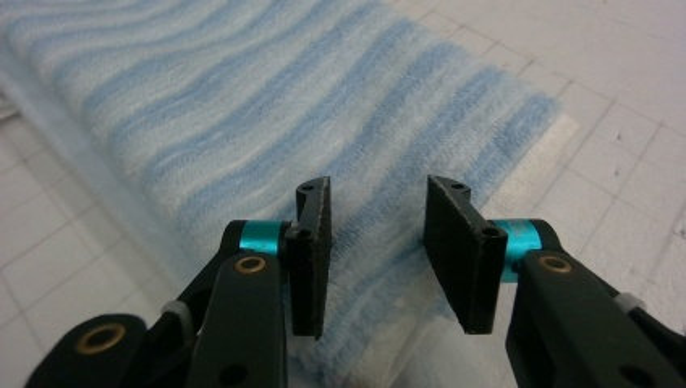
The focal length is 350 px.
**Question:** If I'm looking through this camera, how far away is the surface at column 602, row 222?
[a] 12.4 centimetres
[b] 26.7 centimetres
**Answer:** a

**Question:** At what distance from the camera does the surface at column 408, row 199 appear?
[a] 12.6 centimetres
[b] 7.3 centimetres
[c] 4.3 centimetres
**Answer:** a

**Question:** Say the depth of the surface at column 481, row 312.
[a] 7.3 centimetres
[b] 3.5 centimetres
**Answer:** a

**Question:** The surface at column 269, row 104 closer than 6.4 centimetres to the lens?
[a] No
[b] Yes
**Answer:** a

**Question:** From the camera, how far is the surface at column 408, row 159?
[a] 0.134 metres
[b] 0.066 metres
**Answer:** a

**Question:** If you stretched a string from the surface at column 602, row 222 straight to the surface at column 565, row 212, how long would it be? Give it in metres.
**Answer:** 0.013 metres

